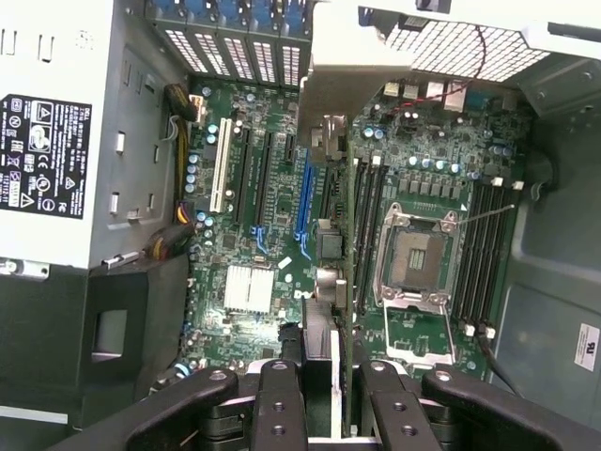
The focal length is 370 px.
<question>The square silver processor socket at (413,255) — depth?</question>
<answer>0.36 meters</answer>
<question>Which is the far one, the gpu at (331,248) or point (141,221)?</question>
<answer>Point (141,221)</answer>
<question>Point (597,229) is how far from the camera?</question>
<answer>0.27 meters</answer>
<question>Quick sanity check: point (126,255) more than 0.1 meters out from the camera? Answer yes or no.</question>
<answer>Yes</answer>
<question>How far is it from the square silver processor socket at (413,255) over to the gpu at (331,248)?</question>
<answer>0.25 meters</answer>
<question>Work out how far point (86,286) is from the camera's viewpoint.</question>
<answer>0.21 meters</answer>
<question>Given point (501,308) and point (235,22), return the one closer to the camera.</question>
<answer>Point (235,22)</answer>
